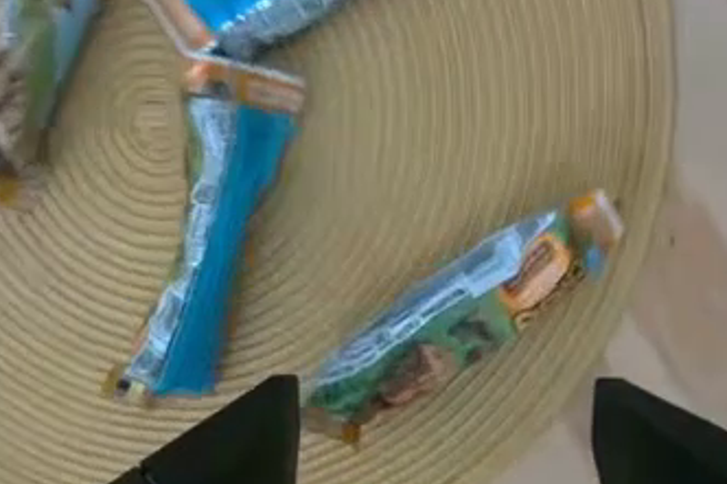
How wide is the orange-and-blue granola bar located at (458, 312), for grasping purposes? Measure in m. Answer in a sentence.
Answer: The orange-and-blue granola bar located at (458, 312) is roughly 0.033 m across.
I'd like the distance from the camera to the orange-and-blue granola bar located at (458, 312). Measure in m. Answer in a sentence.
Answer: The distance between the lens and the orange-and-blue granola bar located at (458, 312) is 0.245 m.
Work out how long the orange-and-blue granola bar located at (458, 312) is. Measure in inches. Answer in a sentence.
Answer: Along its longest axis, the orange-and-blue granola bar located at (458, 312) measures 5.0 in.
